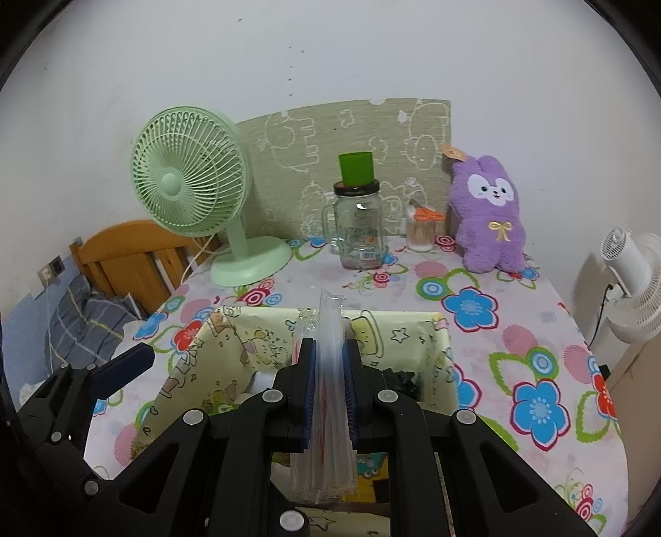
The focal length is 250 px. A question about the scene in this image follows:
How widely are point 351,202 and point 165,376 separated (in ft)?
1.195

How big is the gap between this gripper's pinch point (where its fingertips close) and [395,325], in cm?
7.4

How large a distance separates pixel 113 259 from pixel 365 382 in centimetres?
106.2

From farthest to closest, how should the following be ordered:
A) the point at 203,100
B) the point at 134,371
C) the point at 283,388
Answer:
the point at 203,100 → the point at 134,371 → the point at 283,388

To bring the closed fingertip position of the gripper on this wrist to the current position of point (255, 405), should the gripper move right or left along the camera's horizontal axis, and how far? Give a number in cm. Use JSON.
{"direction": "left", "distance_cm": 2.4}

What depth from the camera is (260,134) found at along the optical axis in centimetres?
45.2

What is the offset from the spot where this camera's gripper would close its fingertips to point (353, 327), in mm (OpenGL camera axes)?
(18, 2, -65)

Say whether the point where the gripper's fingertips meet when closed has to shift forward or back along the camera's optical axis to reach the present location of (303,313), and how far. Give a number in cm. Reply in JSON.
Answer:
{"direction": "forward", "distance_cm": 5.2}

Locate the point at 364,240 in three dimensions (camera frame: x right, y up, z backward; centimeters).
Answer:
(5.6, 6.6, -38.6)

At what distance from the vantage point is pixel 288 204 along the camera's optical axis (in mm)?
536

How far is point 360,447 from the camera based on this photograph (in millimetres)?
62

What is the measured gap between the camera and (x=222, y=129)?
0.268m

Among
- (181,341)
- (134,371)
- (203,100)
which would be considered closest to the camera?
(134,371)

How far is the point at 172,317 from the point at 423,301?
16.18 inches

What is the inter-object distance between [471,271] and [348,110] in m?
0.366

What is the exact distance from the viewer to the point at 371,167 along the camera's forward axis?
0.346 meters

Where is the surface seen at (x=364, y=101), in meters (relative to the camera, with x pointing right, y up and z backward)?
(0.067, 0.339, -0.384)

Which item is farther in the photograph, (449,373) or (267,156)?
(267,156)

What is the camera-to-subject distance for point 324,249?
1.669ft

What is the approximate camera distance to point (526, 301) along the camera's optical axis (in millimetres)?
295

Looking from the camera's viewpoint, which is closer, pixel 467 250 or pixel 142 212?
pixel 467 250

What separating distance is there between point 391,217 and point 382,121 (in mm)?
200

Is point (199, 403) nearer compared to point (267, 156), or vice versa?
point (199, 403)

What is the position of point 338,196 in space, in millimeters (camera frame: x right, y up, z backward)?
(16, 131, -368)

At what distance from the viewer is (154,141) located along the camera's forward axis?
10.26 inches

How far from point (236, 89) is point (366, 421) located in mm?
589

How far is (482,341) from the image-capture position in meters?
0.259
